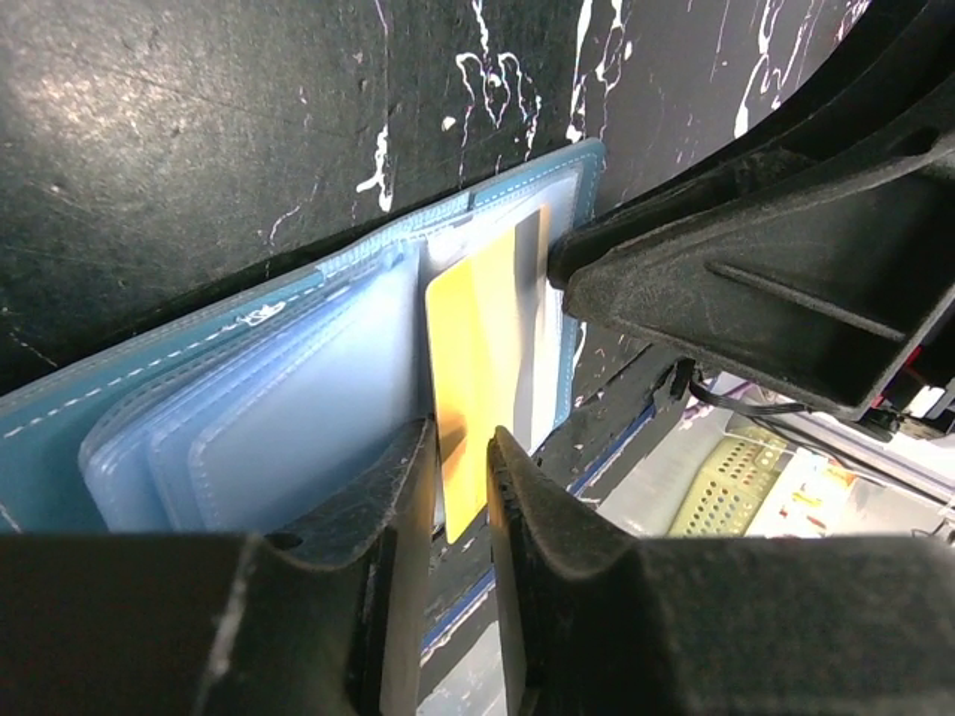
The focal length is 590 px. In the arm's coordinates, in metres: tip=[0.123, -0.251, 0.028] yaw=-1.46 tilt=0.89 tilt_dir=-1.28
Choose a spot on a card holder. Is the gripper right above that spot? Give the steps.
Card holder: pixel (227, 418)
Spot straight below the gripper: (454, 433)
Offset right in the picture ≈ -0.051 m
Offset up in the picture ≈ 0.046 m
Picture right, in the arm's axes = (cos(yaw), sin(yaw)) = (cos(-1.46), sin(-1.46)) = (0.111, -0.994)
Picture up, in the arm's axes = (-sin(yaw), cos(yaw)) = (0.994, 0.111)
Move = offset right × picture right + offset up × picture up = -0.051 × (0.111, -0.994) + 0.046 × (0.994, 0.111) = (0.040, 0.056) m
Target = tip + move = (0.123, -0.251) + (0.040, 0.056) = (0.163, -0.195) m
Length of the move = √(0.040² + 0.056²) = 0.069 m
Lined up (within 0.02 m)? 0.069 ≥ 0.02, so no
